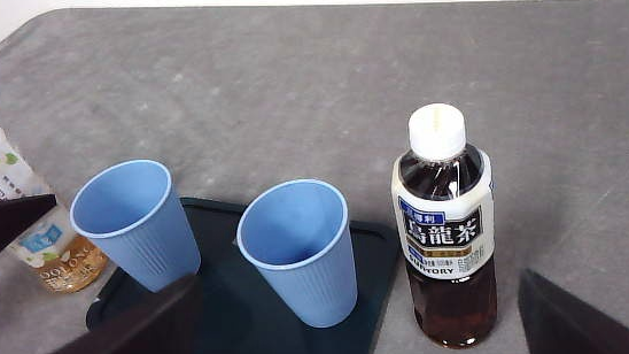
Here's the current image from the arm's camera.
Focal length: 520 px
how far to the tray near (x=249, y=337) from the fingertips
approx 342 mm
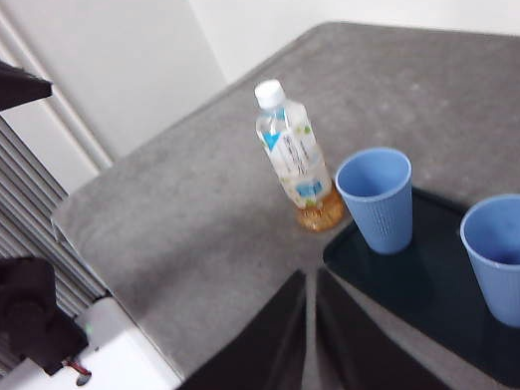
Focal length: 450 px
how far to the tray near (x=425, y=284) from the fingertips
approx 391 mm
